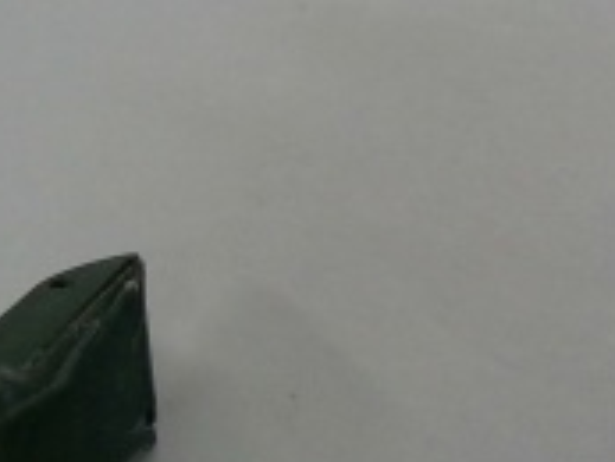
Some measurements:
What's the depth to pixel (279, 431)? Use centimetres.

10

How far are pixel (264, 211) and pixel (30, 460) from each other? Use centimetres.

6

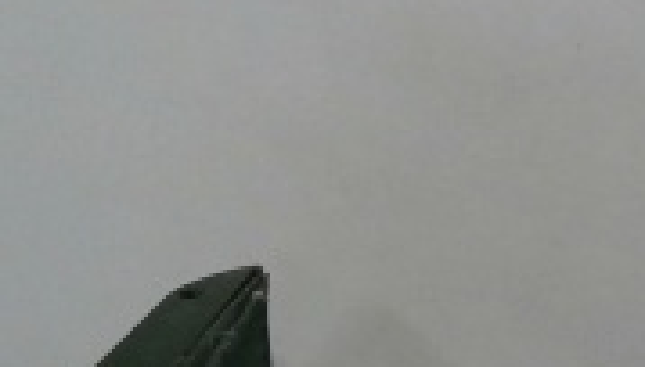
What's the depth to pixel (142, 217)? Use centimetres.

13

How far are pixel (275, 278) and pixel (153, 232) from each other? Use centimetres.

2

